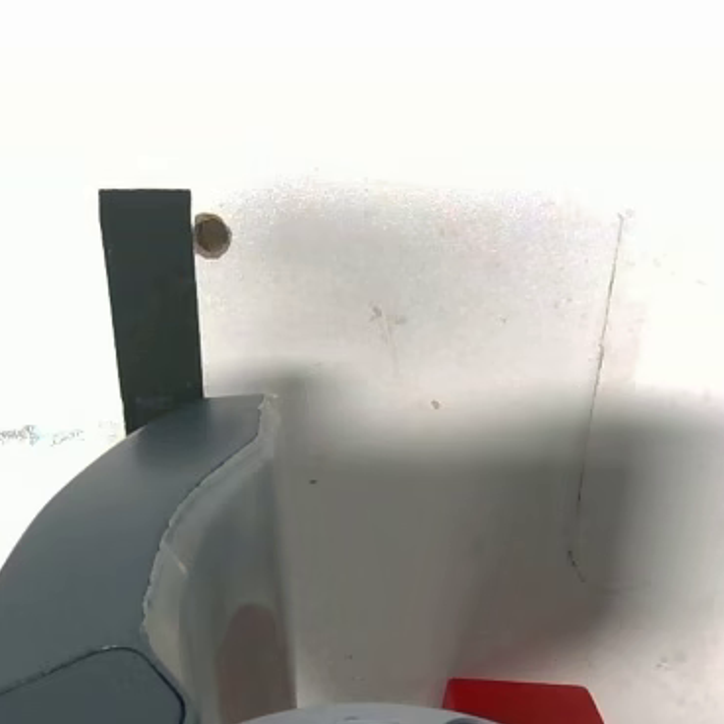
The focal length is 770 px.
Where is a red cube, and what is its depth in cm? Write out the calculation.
Position in the image: (528, 709)
Endpoints: (446, 691), (604, 722)
Apparent span = √((604 - 446)² + (722 - 691)²) = 161 px
Real span ≈ 4.3 cm
Distance from the camera = focal length · real span / apparent span = 770 · 4.3 / 161 = 20.6 cm
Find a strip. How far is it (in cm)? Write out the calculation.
Position in the image: (152, 307)
Endpoints: (111, 312), (197, 303)
Apparent span = √((197 - 111)² + (312 - 303)²) = 86 px
Real span ≈ 2.0 cm
Distance from the camera = focal length · real span / apparent span = 770 · 2.0 / 86 = 17.9 cm
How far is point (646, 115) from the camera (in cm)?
15.1
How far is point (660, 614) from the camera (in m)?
0.204
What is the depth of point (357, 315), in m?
0.173
